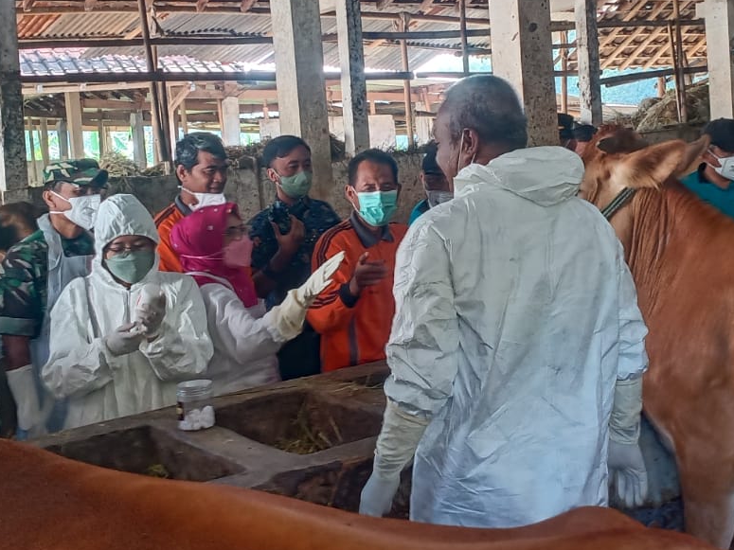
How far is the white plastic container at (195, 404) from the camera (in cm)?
377.1
